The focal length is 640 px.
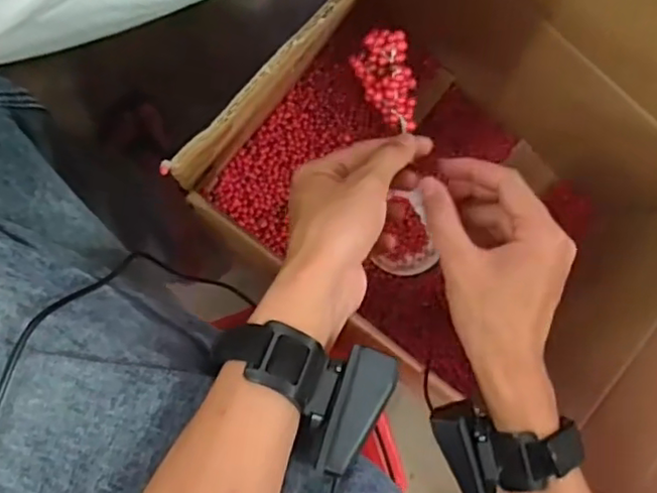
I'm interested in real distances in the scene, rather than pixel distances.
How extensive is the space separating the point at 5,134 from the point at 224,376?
225 millimetres

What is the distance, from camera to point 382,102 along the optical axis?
0.447m

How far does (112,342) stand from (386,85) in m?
0.245

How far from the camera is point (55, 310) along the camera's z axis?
0.330 meters

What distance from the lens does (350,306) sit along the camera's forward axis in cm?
38.3

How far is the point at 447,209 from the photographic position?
1.363ft

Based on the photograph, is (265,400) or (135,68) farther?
(135,68)

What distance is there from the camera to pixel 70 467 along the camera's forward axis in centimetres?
31.0

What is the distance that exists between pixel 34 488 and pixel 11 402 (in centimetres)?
4.2

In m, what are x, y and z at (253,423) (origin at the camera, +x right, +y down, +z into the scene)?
(-0.037, 0.088, 0.322)

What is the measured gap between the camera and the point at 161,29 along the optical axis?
0.835m

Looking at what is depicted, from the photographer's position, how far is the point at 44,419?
30.8 cm

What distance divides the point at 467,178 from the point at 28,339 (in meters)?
0.281

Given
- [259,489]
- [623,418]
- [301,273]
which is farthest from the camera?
[623,418]

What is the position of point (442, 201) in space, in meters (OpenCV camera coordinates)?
(0.075, -0.030, 0.420)

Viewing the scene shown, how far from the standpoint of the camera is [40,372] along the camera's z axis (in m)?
0.309

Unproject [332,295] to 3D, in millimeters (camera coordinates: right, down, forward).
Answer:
(2, 28, 361)

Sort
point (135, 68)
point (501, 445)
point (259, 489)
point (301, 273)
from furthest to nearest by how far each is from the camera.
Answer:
1. point (135, 68)
2. point (501, 445)
3. point (301, 273)
4. point (259, 489)

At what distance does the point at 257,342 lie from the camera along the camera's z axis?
1.116 feet

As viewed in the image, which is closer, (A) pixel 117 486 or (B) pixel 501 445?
(A) pixel 117 486

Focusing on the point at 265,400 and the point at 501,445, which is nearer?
the point at 265,400

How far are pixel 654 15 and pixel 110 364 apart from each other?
43.6 centimetres

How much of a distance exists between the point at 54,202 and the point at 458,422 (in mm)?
305
